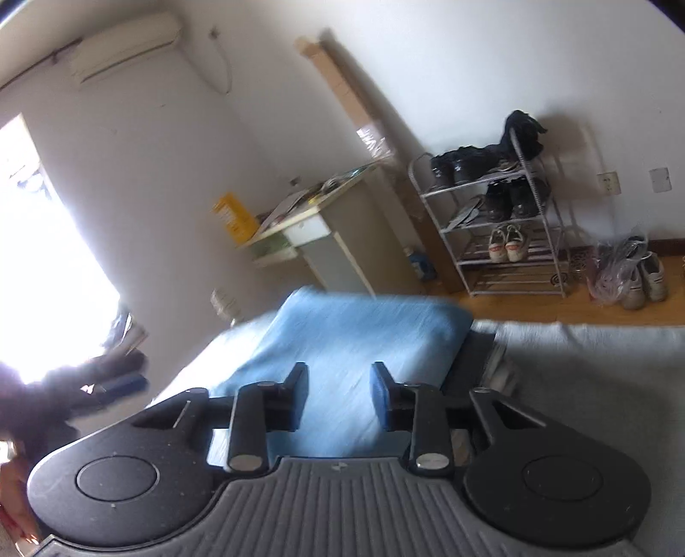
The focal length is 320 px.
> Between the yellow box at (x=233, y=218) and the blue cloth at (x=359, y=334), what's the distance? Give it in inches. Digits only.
57.5
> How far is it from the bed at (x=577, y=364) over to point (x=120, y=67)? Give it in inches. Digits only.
95.9
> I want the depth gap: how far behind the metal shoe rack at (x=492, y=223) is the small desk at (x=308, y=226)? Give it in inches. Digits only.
9.8
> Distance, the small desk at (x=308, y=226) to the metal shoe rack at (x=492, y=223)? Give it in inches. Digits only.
27.4
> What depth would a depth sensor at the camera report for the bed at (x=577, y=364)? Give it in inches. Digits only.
10.4
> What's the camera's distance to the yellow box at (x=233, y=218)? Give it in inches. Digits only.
61.4
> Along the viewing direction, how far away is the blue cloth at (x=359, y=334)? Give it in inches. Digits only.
11.1
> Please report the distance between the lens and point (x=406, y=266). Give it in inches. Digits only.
56.7
